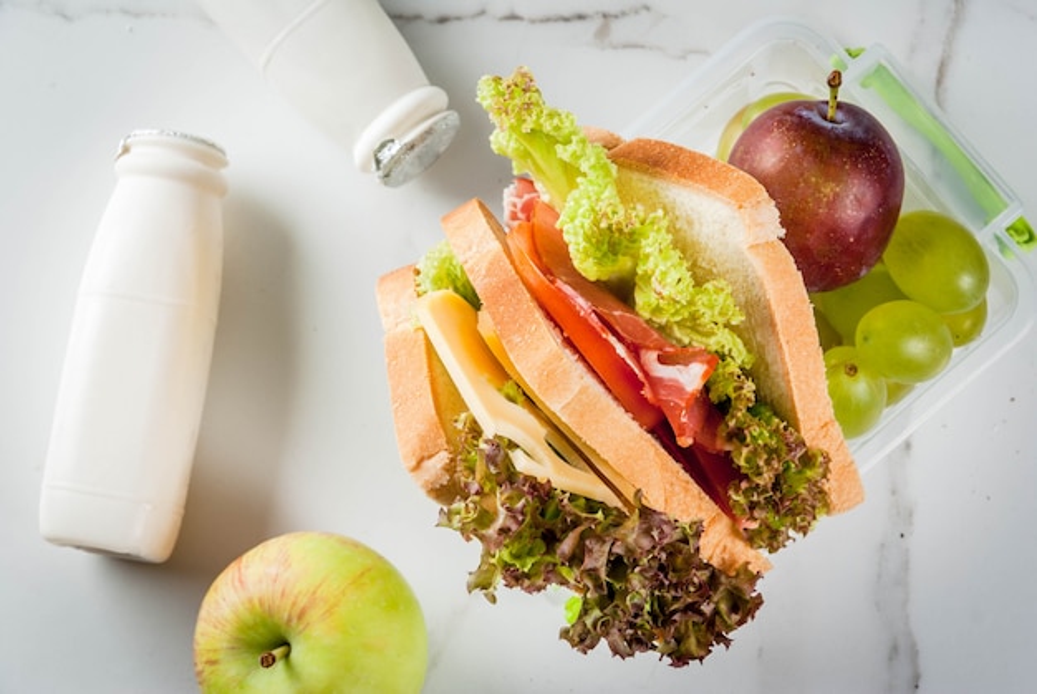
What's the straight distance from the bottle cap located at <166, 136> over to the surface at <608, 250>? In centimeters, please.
17.1 cm
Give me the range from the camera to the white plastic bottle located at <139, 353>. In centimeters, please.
55.1 cm
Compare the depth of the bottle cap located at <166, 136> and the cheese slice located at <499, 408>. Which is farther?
the bottle cap
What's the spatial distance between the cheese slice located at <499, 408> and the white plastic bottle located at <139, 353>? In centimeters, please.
13.6 cm
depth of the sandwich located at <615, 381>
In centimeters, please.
48.2 cm
